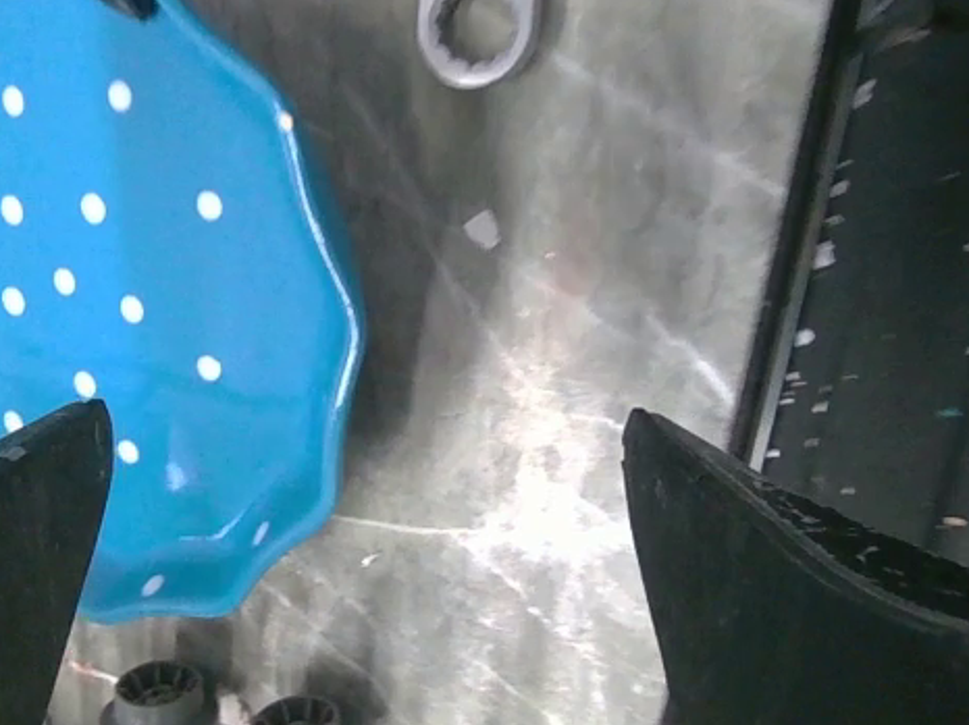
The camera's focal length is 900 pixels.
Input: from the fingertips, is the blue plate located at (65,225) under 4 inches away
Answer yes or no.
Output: No.
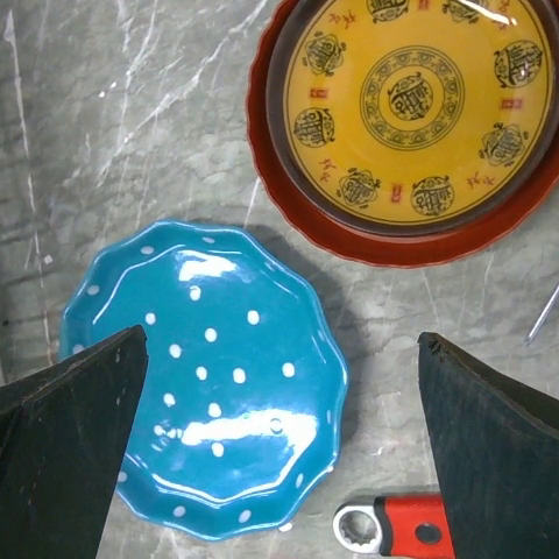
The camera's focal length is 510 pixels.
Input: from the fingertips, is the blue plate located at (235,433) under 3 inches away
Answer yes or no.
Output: No.
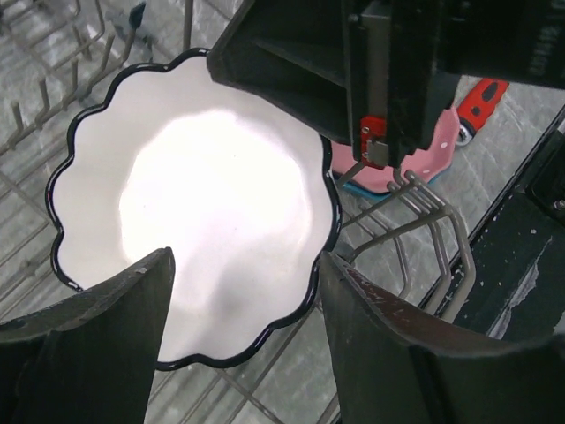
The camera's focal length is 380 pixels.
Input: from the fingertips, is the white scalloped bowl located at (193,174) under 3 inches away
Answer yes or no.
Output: Yes.
